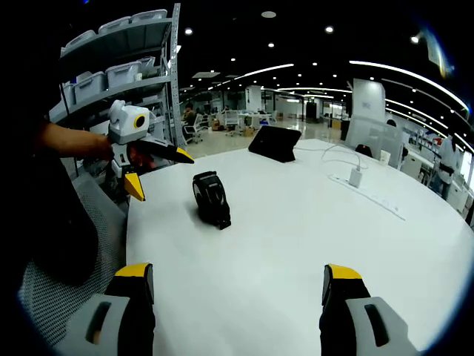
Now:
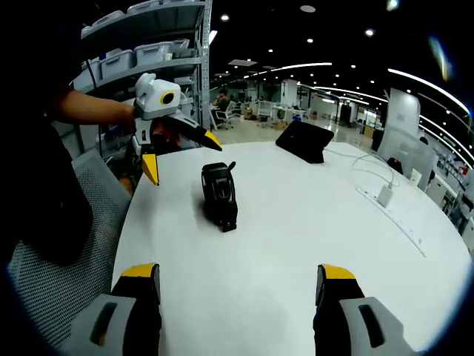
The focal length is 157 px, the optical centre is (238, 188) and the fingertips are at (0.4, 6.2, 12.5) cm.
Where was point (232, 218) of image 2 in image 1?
[226, 216]
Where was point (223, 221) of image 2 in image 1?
[219, 220]
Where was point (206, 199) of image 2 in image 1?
[199, 205]
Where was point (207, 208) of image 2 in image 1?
[201, 213]
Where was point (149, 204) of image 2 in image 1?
[146, 217]
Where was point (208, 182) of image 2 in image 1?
[201, 189]
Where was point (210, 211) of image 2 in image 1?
[205, 214]
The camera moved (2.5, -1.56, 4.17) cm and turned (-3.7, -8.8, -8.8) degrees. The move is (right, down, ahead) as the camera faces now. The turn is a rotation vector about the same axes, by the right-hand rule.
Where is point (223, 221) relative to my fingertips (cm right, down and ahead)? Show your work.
In image 1: (219, 220)
Lens distortion: small
With the camera's turn undone = (219, 220) rotated by (3.7, 8.8, 8.8) degrees = (239, 208)
Parallax in x = 239 − 223 = 16 px
Pixels from centre = 239 − 238 = 1 px
Depth = (focal length × move right − pixels from centre × move ahead) / parallax = (157 × 2.5 − 1 × 4.17) / 16 = (392.5 − 4.17) / 16 = 388.33 / 16 = 24.3 cm
Right of the camera = (x − centre x) × depth / focal length = (223 − 238) × 24.3 / 157 = -2.3 cm
Down from the camera = (y − centre y) × depth / focal length = (221 − 188) × 24.3 / 157 = 5.1 cm
From the fingertips = (right, down, depth) − fingertips = (-2.3, 5.1, 24.3) − (0.4, 6.2, 12.5) = (-2.7, -1.1, 11.8) cm
If I closed now, would that point be between the fingertips? no
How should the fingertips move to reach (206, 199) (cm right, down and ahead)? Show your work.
In image 1: (199, 205)
Lens distortion: small
With the camera's turn undone = (199, 205) rotated by (3.7, 8.8, 8.8) degrees = (223, 190)
Parallax in x = 223 − 206 = 17 px
Pixels from centre = 223 − 238 = -15 px
Depth = (focal length × move right − pixels from centre × move ahead) / parallax = (157 × 2.5 − (-15) × 4.17) / 17 = (392.5 − (-62.55)) / 17 = 455.05 / 17 = 26.8 cm
Right of the camera ≈ -5.6 cm
Down from the camera ≈ 1.8 cm
From the fingertips = (right, down, depth) − fingertips = (-5.6, 1.8, 26.8) − (0.4, 6.2, 12.5) = (-6.0, -4.4, 14.3) cm
If I closed now, would that point be between the fingertips? no
